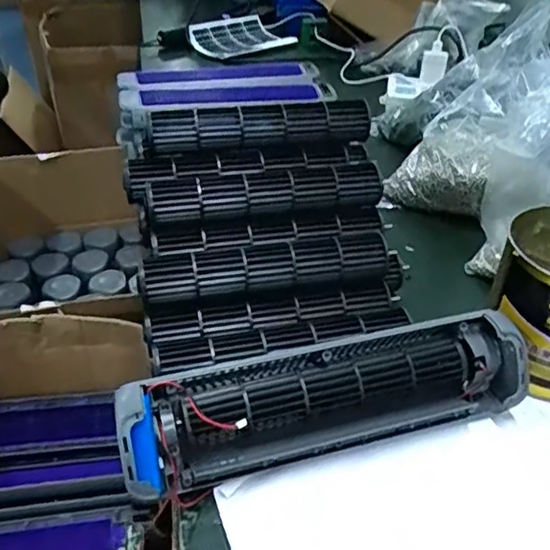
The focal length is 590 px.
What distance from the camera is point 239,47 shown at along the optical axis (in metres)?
1.12

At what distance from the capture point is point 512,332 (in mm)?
447

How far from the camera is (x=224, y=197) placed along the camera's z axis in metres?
0.54

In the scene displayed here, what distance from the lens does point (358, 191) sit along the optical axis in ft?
1.84

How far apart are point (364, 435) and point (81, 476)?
1.646ft

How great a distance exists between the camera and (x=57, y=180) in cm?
109.8

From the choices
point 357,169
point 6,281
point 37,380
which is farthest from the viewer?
point 6,281

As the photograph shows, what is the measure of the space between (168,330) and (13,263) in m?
0.70

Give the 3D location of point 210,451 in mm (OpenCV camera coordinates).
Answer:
(-47, 126, 420)

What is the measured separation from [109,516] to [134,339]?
233 mm

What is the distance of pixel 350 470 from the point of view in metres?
0.43

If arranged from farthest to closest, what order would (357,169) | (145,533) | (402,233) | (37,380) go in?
(37,380) > (145,533) > (402,233) > (357,169)

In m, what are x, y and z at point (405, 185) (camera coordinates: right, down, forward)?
(0.159, -0.109, 0.713)

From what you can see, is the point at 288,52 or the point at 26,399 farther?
the point at 288,52

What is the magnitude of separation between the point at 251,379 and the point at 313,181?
0.21 m

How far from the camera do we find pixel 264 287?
0.52m

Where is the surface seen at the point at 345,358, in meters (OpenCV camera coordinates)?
(0.053, 0.063, 0.442)

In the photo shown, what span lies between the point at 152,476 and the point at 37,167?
81.4 centimetres

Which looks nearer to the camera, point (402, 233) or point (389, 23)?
point (402, 233)

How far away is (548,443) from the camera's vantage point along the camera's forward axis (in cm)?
45.8

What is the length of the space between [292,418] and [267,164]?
0.26 metres

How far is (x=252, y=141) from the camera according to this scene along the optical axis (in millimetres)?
579

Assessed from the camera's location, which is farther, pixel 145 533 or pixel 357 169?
pixel 145 533
